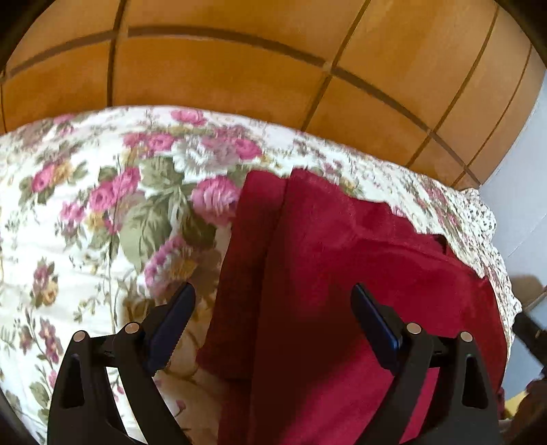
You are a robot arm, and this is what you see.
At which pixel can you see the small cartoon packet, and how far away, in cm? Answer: There isn't a small cartoon packet in this view.
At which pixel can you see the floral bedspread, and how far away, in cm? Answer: <102, 205>, 14.0 centimeters
